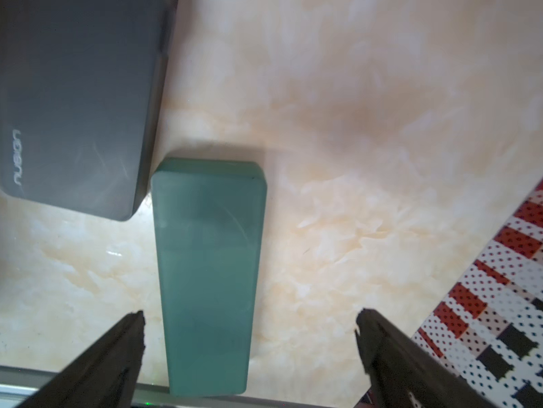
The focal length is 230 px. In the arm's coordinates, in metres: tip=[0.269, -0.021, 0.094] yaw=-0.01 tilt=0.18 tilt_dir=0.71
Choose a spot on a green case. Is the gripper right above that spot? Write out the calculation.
Green case: pixel (210, 268)
Where the gripper would land: (238, 251)
Offset right in the image ≈ -0.019 m
Offset up in the image ≈ -0.011 m
Image right, in the arm's axes = (cos(yaw), sin(yaw)) = (cos(-0.01), sin(-0.01)) = (1.000, -0.010)
Image up, in the arm's axes = (-sin(yaw), cos(yaw)) = (0.010, 1.000)
Move = offset right * image right + offset up * image up = -0.019 * (1.000, -0.010) + (-0.011) * (0.010, 1.000) = (-0.019, -0.011) m
Target = tip + move = (0.269, -0.021) + (-0.019, -0.011) = (0.250, -0.032) m
Length of the move = sqrt((-0.019)^2 + (-0.011)^2) = 0.022 m
Lined up (within 0.02 m)? 0.022 >= 0.02, so no
